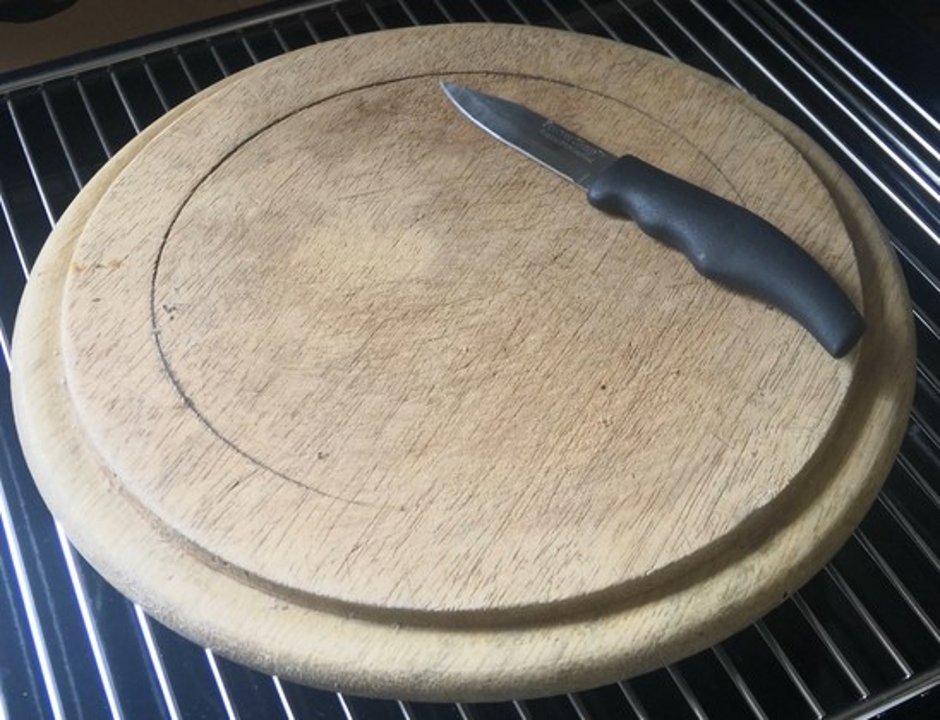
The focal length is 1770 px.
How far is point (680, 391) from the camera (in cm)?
57.6
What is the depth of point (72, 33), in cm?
77.4
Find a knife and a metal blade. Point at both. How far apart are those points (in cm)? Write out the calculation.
Knife: at (678, 220), depth ≈ 60.8 cm
Metal blade: at (532, 134), depth ≈ 64.9 cm
Difference across the image ≈ 6.0 cm
Depth difference = 64.9 - 60.8 = 4.1 cm
Total distance = √(difference across the image² + depth difference²) = √(6.0² + 4.1²) = 7.3 cm
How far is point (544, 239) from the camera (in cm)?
62.5
